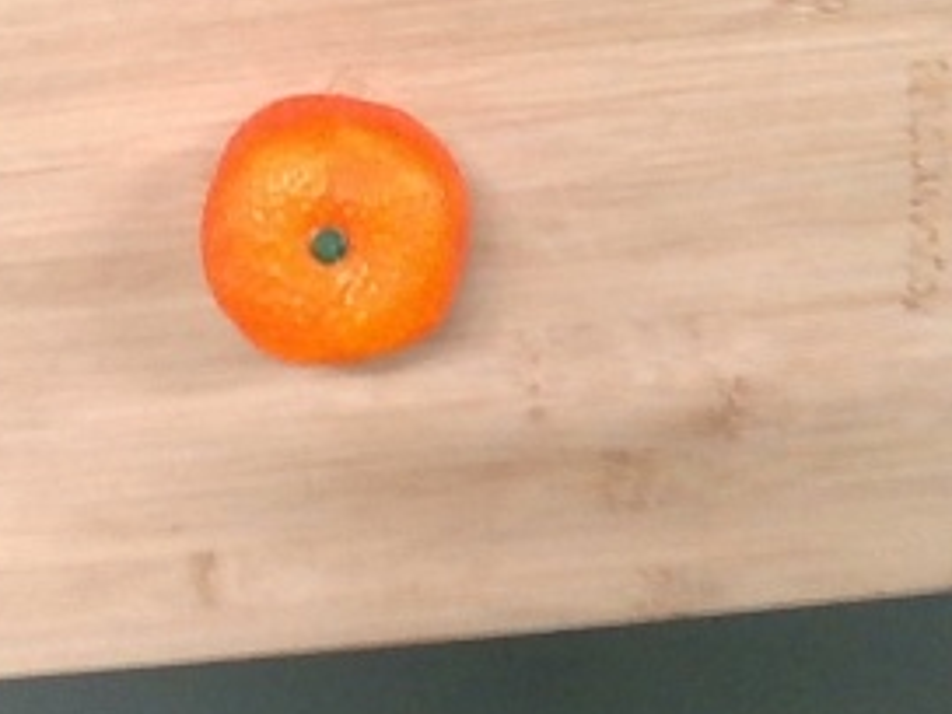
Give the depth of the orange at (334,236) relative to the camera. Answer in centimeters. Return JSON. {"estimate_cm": 31.4}
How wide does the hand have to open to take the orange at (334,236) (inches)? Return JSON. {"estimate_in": 2.5}
